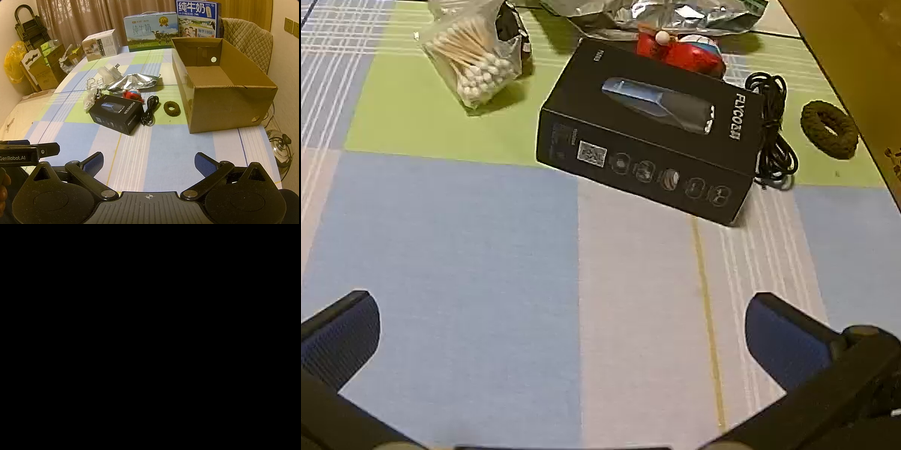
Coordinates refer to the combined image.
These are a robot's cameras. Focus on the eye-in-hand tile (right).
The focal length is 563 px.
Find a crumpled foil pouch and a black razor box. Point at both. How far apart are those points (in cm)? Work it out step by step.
Crumpled foil pouch: at (653, 4), depth: about 42.5 cm
Black razor box: at (650, 136), depth: about 30.7 cm
Offset across the image: about 11.2 cm
Depth offset = 42.5 - 30.7 = 11.8 cm
Straight-line distance = sqrt(offset across the image^2 + depth offset^2) = sqrt(11.2^2 + 11.8^2) = 16.3 cm
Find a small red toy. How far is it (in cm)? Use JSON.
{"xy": [683, 53], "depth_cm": 37.3}
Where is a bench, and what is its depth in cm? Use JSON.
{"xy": [443, 225], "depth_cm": 30.6}
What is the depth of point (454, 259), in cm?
29.4
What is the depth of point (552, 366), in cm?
26.2
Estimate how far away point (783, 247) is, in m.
0.32
